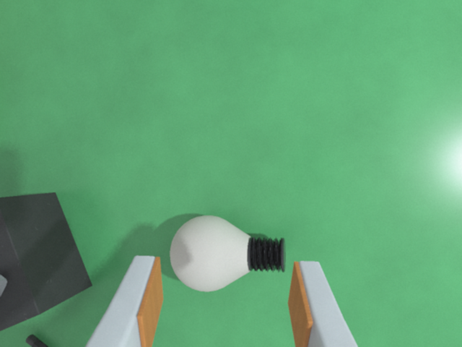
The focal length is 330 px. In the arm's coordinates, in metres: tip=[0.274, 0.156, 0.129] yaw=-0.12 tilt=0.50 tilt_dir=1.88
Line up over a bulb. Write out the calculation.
Bulb: at (221, 254)
Where the gripper would land: (270, 218)
Offset right in the image ≈ -0.029 m
Offset up in the image ≈ -0.020 m
Image right, in the arm's axes = (cos(yaw), sin(yaw)) = (cos(-0.12), sin(-0.12)) = (0.993, -0.120)
Image up, in the arm's axes = (-sin(yaw), cos(yaw)) = (0.120, 0.993)
Move = offset right × image right + offset up × image up = -0.029 × (0.993, -0.120) + (-0.020) × (0.120, 0.993) = (-0.031, -0.016) m
Goal = tip + move = (0.274, 0.156) + (-0.031, -0.016) = (0.243, 0.140) m
Length of the move = √((-0.031)² + (-0.016)²) = 0.035 m
Already lined up (within 0.02 m)? 0.035 ≥ 0.02, so no
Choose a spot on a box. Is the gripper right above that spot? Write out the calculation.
Box: at (37, 257)
Where the gripper would land: (270, 218)
Offset right in the image ≈ -0.183 m
Offset up in the image ≈ -0.037 m
Image right, in the arm's axes = (cos(yaw), sin(yaw)) = (cos(-0.12), sin(-0.12)) = (0.993, -0.120)
Image up, in the arm's axes = (-sin(yaw), cos(yaw)) = (0.120, 0.993)
Move = offset right × image right + offset up × image up = -0.183 × (0.993, -0.120) + (-0.037) × (0.120, 0.993) = (-0.186, -0.015) m
Goal = tip + move = (0.274, 0.156) + (-0.186, -0.015) = (0.088, 0.141) m
Length of the move = √((-0.186)² + (-0.015)²) = 0.187 m
Lined up (within 0.02 m)? 0.187 ≥ 0.02, so no
